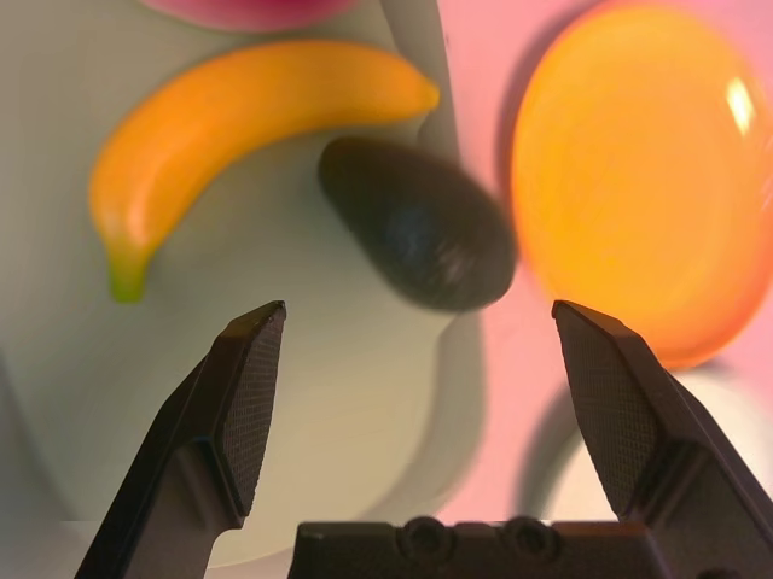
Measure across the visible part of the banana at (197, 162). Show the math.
Real span ≈ 13.9 cm
Edge pixels: (96, 228), (373, 48)
Span in pixels = √((373 − 96)² + (228 − 48)²) = 330 px
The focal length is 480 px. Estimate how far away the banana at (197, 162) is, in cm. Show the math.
Distance = focal length × real span / span in pixels = 480 × 13.9 / 330 = 20.2 cm
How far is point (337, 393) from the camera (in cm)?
22.0
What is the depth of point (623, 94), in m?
0.26
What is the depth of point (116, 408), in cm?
19.1
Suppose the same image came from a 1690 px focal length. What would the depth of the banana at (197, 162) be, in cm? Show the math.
Distance = focal length × real span / span in pixels = 1690 × 13.9 / 330 = 71.2 cm
